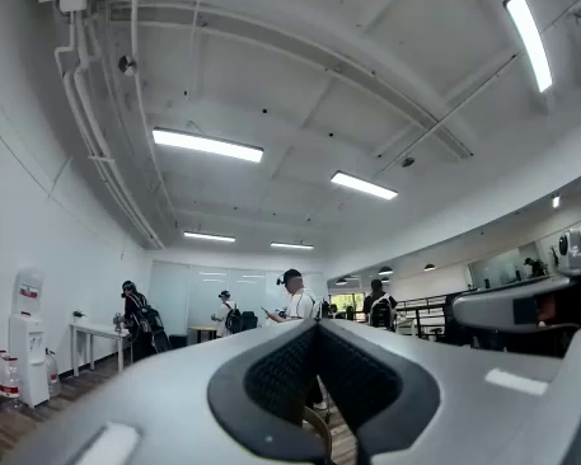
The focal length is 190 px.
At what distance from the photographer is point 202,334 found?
461.0 centimetres

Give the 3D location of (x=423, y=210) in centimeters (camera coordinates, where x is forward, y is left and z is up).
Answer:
(355.8, -290.1, 48.4)

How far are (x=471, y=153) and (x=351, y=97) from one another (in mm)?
2641

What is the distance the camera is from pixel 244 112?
252.9 centimetres

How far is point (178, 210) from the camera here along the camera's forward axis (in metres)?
4.838

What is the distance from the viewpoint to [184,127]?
272.2 centimetres

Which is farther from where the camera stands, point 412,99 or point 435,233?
point 435,233

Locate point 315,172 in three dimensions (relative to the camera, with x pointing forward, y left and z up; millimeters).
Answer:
(3863, -513, 1268)

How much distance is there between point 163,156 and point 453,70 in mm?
4909

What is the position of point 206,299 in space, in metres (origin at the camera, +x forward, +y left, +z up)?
(5.319, 2.459, -1.926)

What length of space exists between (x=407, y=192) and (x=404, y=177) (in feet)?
1.566

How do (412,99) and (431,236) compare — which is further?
(431,236)

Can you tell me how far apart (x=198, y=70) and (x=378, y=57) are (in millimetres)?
2124

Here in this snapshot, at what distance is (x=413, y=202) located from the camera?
382.4 centimetres

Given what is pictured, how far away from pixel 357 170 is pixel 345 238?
2.957 m

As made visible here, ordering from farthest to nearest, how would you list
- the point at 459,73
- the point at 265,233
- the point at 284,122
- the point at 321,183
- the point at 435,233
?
the point at 265,233
the point at 321,183
the point at 435,233
the point at 284,122
the point at 459,73

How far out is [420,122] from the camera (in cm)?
221.5

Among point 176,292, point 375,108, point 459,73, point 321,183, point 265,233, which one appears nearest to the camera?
point 459,73

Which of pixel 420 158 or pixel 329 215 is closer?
pixel 420 158

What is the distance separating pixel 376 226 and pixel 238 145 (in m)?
4.239

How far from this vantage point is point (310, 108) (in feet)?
7.826

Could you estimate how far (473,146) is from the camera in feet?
7.846

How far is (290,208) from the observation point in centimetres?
545.2
